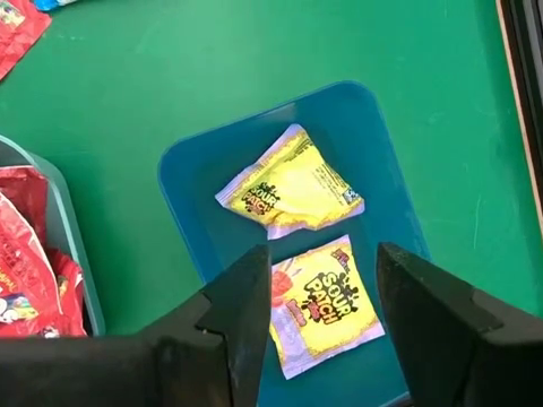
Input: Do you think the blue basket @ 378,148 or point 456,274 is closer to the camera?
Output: The blue basket @ 378,148
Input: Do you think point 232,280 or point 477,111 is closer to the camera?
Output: Point 232,280
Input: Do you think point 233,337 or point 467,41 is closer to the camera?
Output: Point 233,337
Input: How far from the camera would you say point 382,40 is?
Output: 26.9 cm
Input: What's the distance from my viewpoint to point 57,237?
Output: 23.7 cm
